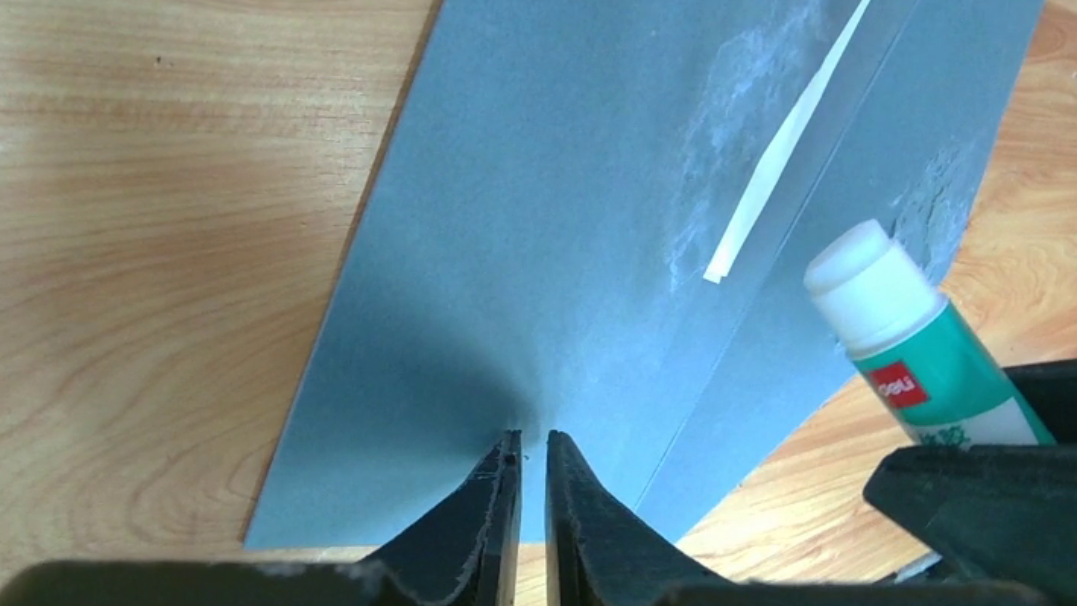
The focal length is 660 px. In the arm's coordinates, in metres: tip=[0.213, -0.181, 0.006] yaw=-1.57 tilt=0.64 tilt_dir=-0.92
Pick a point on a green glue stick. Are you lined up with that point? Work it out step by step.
Green glue stick: pixel (915, 350)
Going straight down, the gripper lands at: (521, 433)
Gap right in the image ≈ 0.041 m
Gap up in the image ≈ 0.039 m
Image right, in the arm's axes = (cos(yaw), sin(yaw)) = (cos(-1.57), sin(-1.57)) = (0.001, -1.000)
Image up, in the arm's axes = (-sin(yaw), cos(yaw)) = (1.000, 0.001)
Move = gap right × image right + gap up × image up = 0.041 × (0.001, -1.000) + 0.039 × (1.000, 0.001) = (0.039, -0.041) m
New position = tip + move = (0.213, -0.181) + (0.039, -0.041) = (0.252, -0.222) m
Distance to move = √(0.039² + (-0.041)²) = 0.057 m
Lined up (within 0.02 m)? 0.057 ≥ 0.02, so no
